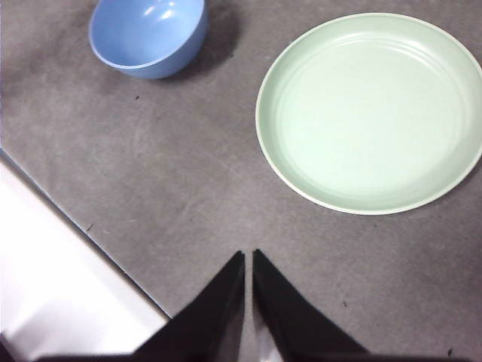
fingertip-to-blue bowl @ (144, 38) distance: 383 mm.
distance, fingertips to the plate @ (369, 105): 260 mm.
